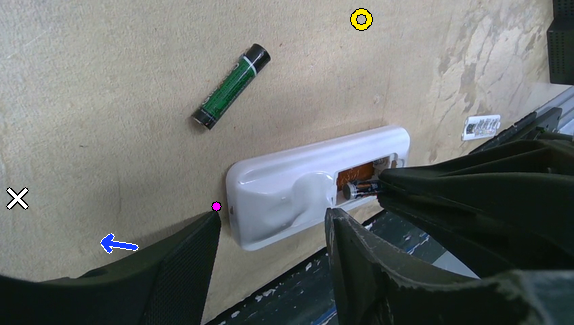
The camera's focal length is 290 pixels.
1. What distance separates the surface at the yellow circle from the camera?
Maybe 164 millimeters.
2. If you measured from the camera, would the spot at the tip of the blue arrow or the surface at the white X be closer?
Going with the surface at the white X.
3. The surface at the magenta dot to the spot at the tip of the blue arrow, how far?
My estimate is 51 millimeters.
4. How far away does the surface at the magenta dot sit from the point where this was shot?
149 millimeters from the camera.
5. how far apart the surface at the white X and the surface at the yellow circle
Looks like 177 millimeters.
